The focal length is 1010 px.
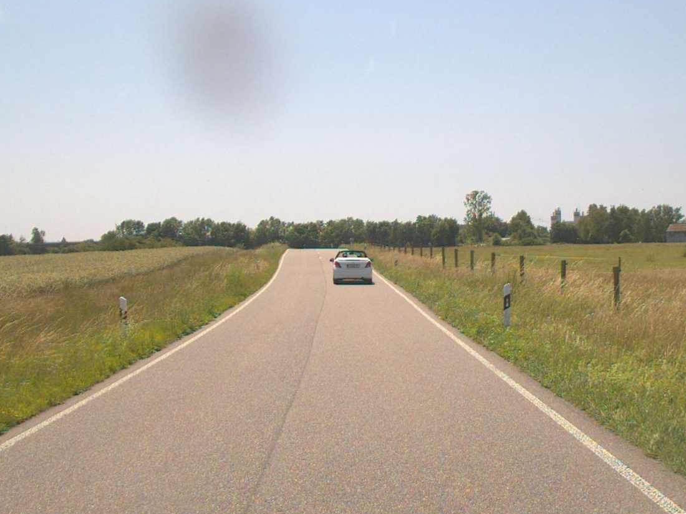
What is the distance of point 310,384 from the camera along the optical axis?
12.3m

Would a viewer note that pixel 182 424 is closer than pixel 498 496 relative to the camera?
No

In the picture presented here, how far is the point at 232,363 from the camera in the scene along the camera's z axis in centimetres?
1551

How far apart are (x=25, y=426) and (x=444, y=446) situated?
4.75 m

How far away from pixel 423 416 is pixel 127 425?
2.88 m

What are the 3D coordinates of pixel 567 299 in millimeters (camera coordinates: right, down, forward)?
(4921, 897, 21865)

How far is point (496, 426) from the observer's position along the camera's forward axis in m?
9.08

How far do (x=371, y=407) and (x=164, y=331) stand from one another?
1049 centimetres

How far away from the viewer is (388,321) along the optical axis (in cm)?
2323

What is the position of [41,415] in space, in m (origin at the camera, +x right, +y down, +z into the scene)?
(-3.32, 1.67, 11.35)

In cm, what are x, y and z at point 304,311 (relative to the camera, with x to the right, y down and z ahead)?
(-105, 141, 2762)

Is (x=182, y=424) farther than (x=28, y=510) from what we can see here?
Yes

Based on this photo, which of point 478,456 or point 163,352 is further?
point 163,352

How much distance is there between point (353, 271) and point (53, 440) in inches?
1307

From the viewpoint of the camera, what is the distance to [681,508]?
242 inches

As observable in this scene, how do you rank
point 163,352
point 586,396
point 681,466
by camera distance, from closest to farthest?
point 681,466 → point 586,396 → point 163,352

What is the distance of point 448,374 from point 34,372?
5.28m

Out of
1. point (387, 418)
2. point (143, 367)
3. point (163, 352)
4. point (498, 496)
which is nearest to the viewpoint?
point (498, 496)

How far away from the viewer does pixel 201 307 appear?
89.9 ft

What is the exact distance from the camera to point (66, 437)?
31.6ft

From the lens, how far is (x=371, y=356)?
15.6 m

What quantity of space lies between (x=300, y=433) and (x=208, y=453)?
3.05ft

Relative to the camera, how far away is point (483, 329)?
18.3 meters
